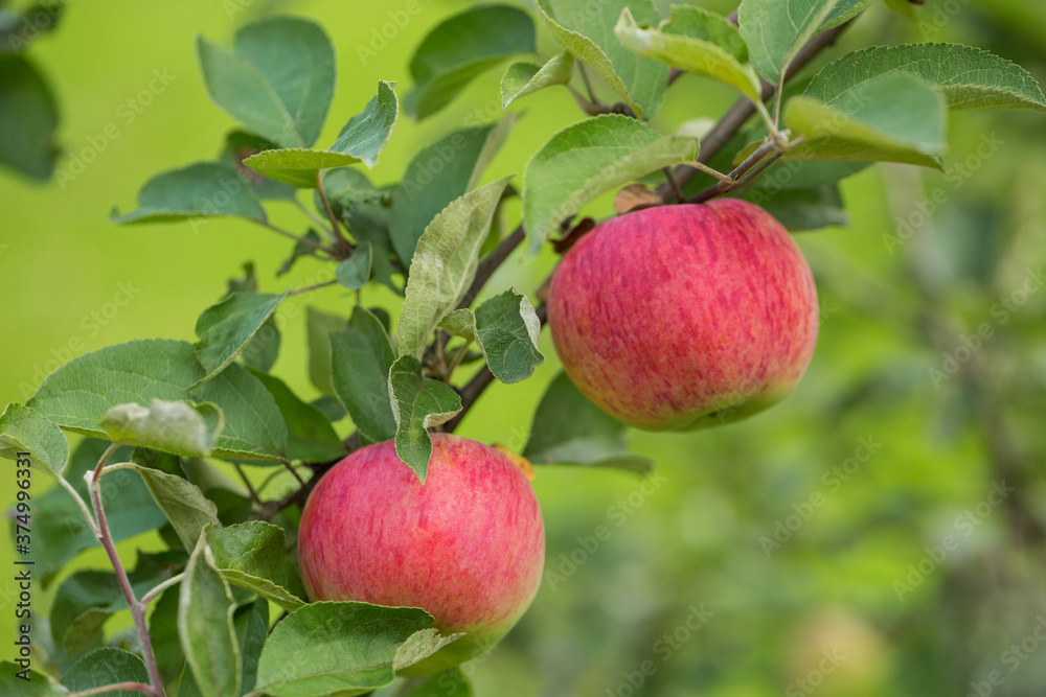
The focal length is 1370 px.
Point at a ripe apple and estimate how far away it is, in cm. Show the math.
Location: (684, 314)
Endpoints: (550, 326), (816, 303)
Span in the image = √((816 − 550)² + (326 − 303)²) = 267 px
True span ≈ 7.4 cm
Distance = focal length × true span ÷ span in the image = 1370 × 7.4 ÷ 267 = 38.0 cm
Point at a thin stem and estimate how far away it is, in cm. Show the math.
Location: (332, 215)
Endpoints: (316, 172), (346, 251)
Span in the image = √((346 − 316)² + (251 − 172)²) = 85 px
True span ≈ 2.6 cm
Distance = focal length × true span ÷ span in the image = 1370 × 2.6 ÷ 85 = 41.9 cm
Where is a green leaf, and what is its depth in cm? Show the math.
Location: (166, 384)
Endpoints: (49, 375), (281, 417)
Span in the image = √((281 − 49)² + (417 − 375)²) = 236 px
True span ≈ 6.5 cm
Distance = focal length × true span ÷ span in the image = 1370 × 6.5 ÷ 236 = 37.7 cm
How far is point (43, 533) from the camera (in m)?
0.425
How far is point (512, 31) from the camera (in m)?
0.467
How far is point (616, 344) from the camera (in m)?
0.382
